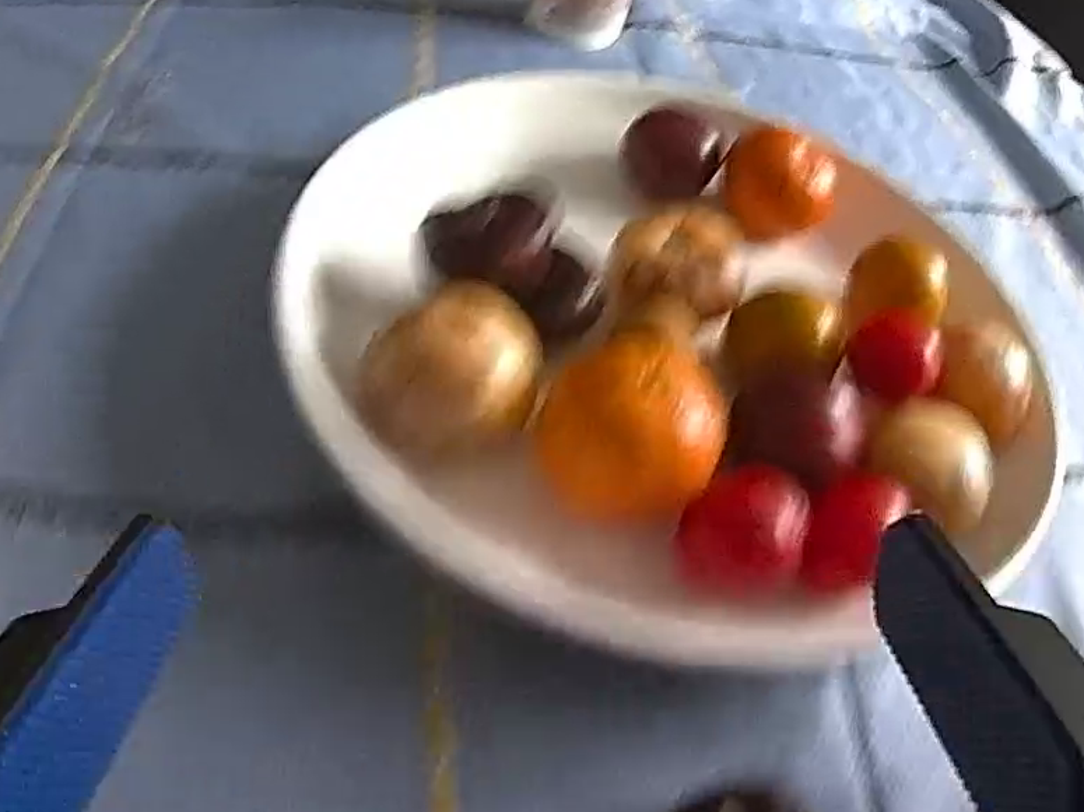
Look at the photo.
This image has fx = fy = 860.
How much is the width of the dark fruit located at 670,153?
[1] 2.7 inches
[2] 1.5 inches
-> [2]
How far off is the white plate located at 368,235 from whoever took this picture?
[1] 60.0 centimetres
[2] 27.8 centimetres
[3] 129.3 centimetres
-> [2]
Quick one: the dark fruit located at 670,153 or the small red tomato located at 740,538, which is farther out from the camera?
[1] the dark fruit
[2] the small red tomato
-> [1]
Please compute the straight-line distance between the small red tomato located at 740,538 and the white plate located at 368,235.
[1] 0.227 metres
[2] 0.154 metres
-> [2]
